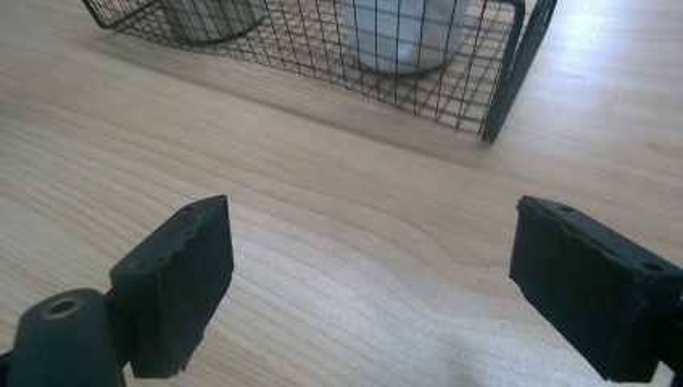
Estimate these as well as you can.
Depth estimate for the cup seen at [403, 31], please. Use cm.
21.2 centimetres.
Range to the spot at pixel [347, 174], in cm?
19.7 centimetres.
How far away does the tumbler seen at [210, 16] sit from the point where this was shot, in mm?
286 millimetres.
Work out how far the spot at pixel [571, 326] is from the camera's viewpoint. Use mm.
77 millimetres.
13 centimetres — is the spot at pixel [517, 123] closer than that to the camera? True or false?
False.
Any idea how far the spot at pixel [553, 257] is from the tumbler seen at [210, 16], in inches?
12.0 inches.
